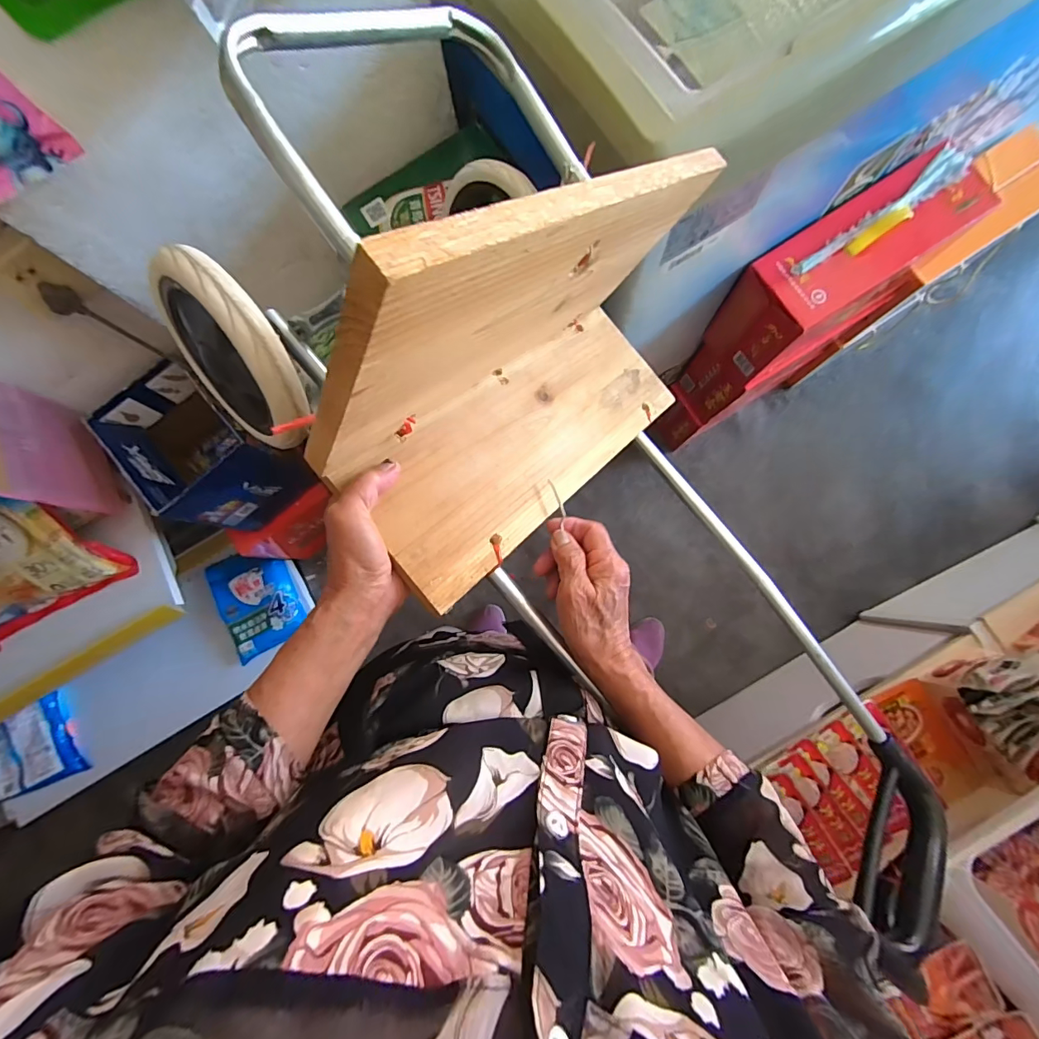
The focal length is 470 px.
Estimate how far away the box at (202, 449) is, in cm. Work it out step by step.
Endpoints: (141, 376), (260, 528)
True size ≈ 35.4 cm
Size in pixels = sqrt((260 - 141)^2 + (528 - 376)^2) = 193 px
Distance from the camera = focal length * true size / size in pixels = 470 * 35.4 / 193 = 86.2 cm
